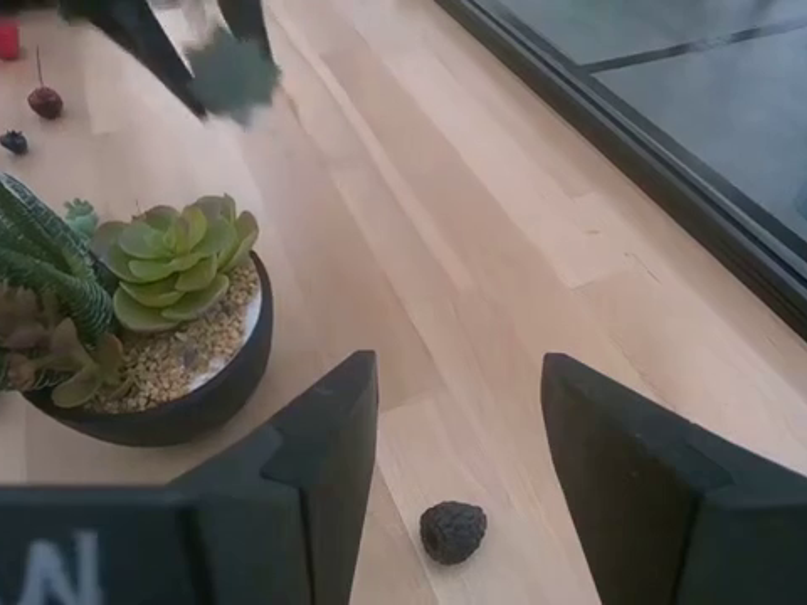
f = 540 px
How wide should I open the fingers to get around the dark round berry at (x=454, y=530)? 1.0 in.
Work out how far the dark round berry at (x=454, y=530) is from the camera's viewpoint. 8.3 in.
